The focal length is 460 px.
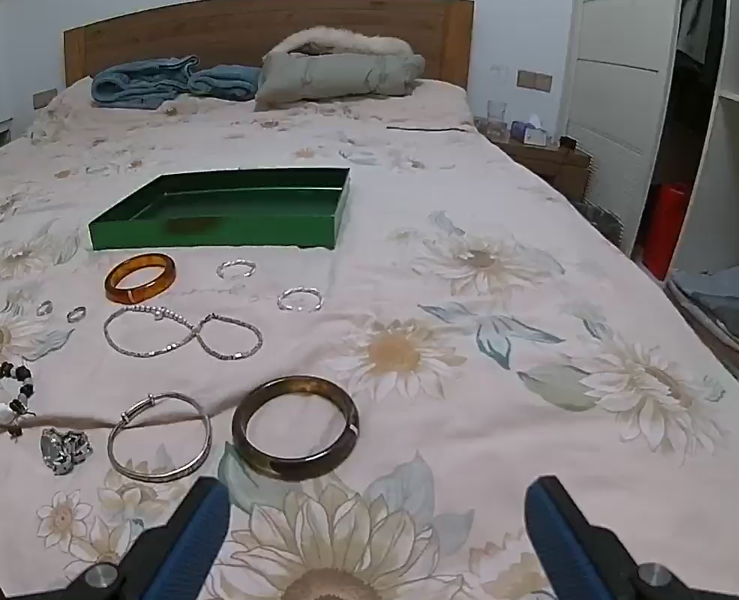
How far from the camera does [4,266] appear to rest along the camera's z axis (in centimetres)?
44.9

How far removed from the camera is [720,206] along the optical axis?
3.742ft

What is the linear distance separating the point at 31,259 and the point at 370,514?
51.8 centimetres

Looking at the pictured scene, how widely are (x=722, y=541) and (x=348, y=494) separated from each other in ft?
0.74

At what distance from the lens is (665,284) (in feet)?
4.25

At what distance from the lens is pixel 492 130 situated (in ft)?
5.94

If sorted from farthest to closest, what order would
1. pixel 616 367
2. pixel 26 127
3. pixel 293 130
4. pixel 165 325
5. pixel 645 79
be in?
pixel 26 127 > pixel 645 79 > pixel 293 130 > pixel 165 325 > pixel 616 367

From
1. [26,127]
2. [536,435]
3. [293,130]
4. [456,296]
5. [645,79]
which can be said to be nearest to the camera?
[536,435]

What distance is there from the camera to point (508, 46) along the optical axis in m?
1.77

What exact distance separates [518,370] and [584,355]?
62 mm

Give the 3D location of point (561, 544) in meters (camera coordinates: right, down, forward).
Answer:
(0.039, 0.049, 0.078)

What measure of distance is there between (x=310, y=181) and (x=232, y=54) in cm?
147.7

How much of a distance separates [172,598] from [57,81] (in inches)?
100.97

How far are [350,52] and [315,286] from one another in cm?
133.1

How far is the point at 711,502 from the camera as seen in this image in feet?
0.68

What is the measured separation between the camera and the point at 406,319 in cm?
36.6

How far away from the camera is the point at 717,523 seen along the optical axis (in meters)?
0.19

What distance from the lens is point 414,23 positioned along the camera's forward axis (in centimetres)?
168.6

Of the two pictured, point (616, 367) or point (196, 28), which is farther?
point (196, 28)

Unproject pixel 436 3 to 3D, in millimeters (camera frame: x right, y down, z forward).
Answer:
(268, -1263, 1640)

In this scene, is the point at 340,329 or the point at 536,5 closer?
the point at 340,329

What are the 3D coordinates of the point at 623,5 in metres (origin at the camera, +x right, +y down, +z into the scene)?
(0.941, -1.164, 1.299)

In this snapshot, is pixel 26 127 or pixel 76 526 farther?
pixel 26 127
